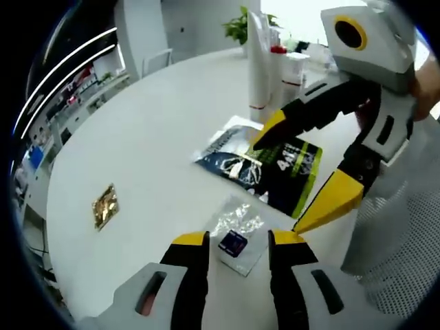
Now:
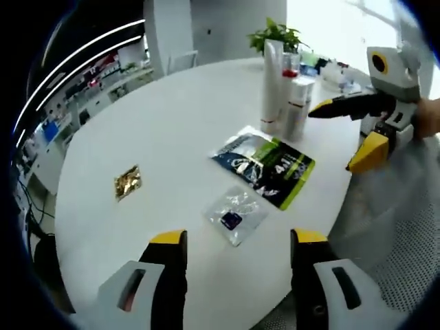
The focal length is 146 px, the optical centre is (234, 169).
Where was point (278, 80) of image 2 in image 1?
[266, 57]
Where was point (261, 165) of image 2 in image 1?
[259, 163]
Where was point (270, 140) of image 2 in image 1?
[263, 130]
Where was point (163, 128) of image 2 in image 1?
[138, 135]
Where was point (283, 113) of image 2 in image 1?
[275, 97]
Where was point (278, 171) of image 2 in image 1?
[282, 167]
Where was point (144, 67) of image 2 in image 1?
[120, 75]
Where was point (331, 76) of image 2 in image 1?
[315, 57]
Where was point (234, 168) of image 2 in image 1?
[225, 171]
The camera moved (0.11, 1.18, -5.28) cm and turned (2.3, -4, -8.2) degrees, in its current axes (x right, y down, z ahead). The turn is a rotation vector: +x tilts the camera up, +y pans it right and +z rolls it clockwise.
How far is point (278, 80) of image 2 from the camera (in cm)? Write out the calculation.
Same point in image 1: (266, 57)
Lens distortion: too large to triangulate
Depth ~ 20.5 cm
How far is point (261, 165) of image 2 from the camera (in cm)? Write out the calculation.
Same point in image 1: (259, 163)
Lens distortion: small
Corrected for the turn = (259, 163) rotated by (-2.3, 4, 8.2) degrees = (270, 173)
Shift in x = 270 - 261 = 9 px, too small to triangulate
Depth ~ 23.4 cm
